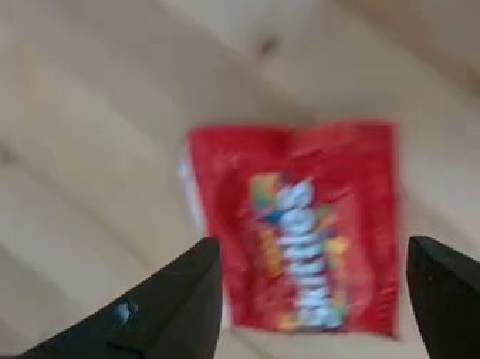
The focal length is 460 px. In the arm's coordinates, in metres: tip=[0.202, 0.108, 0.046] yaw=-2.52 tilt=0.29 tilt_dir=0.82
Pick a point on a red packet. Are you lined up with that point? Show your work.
Red packet: pixel (293, 186)
Where the gripper would land: (357, 183)
Error right in the picture: about -0.022 m
Error up in the picture: about -0.003 m
Picture right, in the arm's axes = (cos(yaw), sin(yaw)) = (cos(-2.52), sin(-2.52)) = (-0.813, -0.582)
Picture up, in the arm's axes = (-sin(yaw), cos(yaw)) = (0.582, -0.813)
Move = error right * picture right + error up * picture up = -0.022 * (-0.813, -0.582) + (-0.003) * (0.582, -0.813) = (0.016, 0.015) m
Target = tip + move = (0.202, 0.108) + (0.016, 0.015) = (0.218, 0.123) m
Length of the move = sqrt(0.016^2 + 0.015^2) = 0.022 m
Lined up (within 0.02 m)? 0.022 >= 0.02, so no
